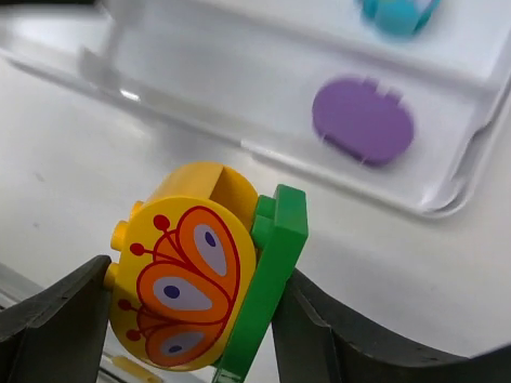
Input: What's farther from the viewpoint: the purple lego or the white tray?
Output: The white tray
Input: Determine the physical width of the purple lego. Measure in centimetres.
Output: ~4.0 cm
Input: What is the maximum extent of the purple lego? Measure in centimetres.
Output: ~6.3 cm
